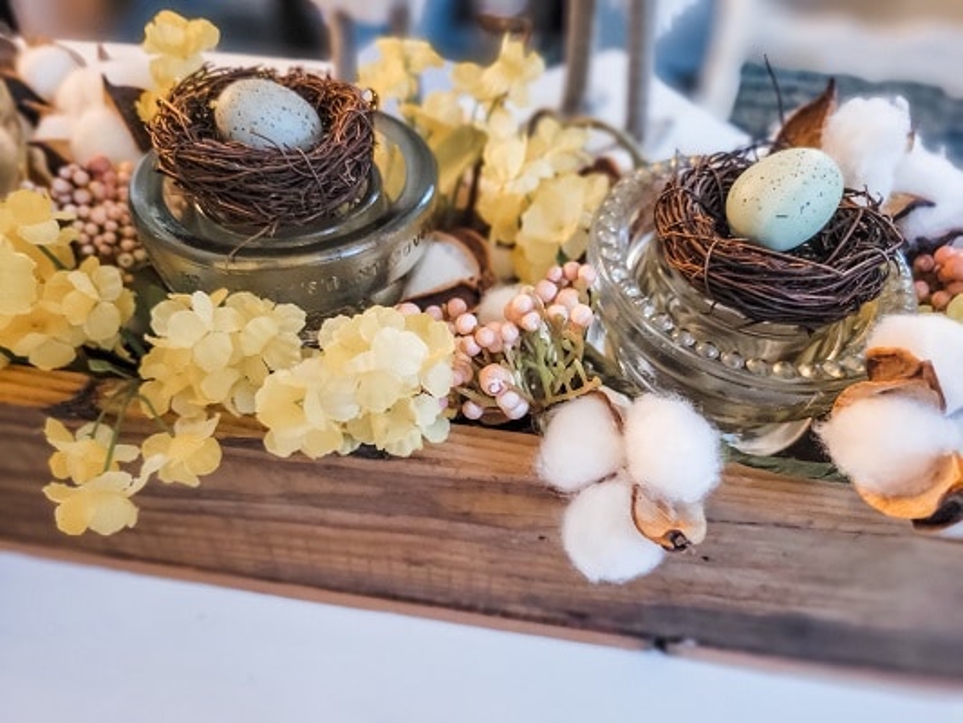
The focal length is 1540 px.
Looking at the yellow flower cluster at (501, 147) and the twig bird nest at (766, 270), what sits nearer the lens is the twig bird nest.
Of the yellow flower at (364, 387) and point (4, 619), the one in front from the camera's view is the yellow flower at (364, 387).
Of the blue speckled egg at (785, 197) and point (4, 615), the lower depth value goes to the blue speckled egg at (785, 197).
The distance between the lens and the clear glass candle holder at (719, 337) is 48.4 centimetres.
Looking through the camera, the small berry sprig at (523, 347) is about 47.9 centimetres away.
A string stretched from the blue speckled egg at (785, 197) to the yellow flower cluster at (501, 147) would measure 11.5 centimetres.
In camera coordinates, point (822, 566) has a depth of 50.4 centimetres.
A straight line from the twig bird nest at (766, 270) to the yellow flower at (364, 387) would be 12.2 centimetres long.
